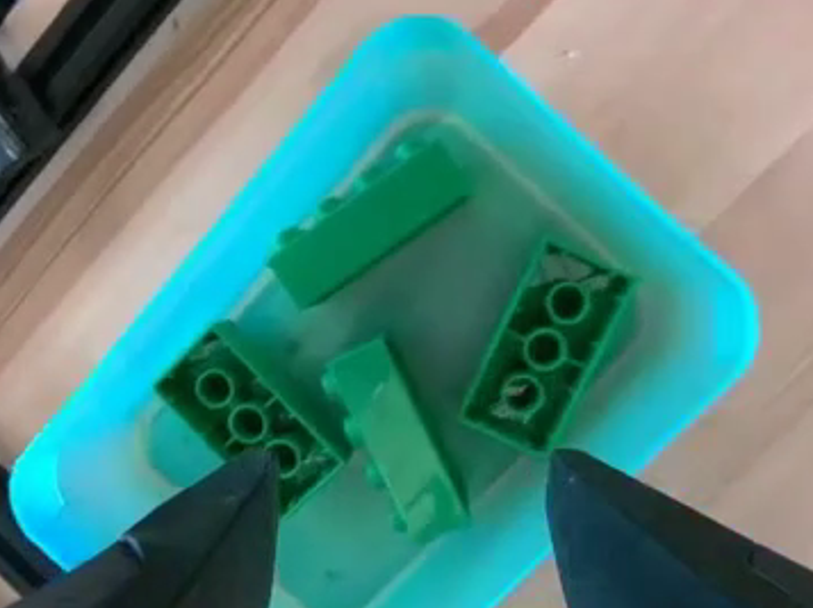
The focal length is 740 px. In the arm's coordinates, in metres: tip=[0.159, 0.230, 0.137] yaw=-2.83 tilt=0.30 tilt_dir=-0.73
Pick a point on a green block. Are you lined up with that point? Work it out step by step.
Green block: at (386, 426)
Going straight down, the gripper lands at: (455, 371)
Gap right in the image ≈ -0.021 m
Gap up in the image ≈ -0.015 m
Image right, in the arm's axes = (cos(yaw), sin(yaw)) = (cos(-2.83), sin(-2.83)) = (-0.952, -0.307)
Image up, in the arm's axes = (-sin(yaw), cos(yaw)) = (0.307, -0.952)
Move = gap right × image right + gap up × image up = -0.021 × (-0.952, -0.307) + (-0.015) × (0.307, -0.952) = (0.015, 0.021) m
Goal = tip + move = (0.159, 0.230) + (0.015, 0.021) = (0.174, 0.251) m
Distance to move = √(0.015² + 0.021²) = 0.026 m
Lined up (within 0.02 m)? 0.026 ≥ 0.02, so no
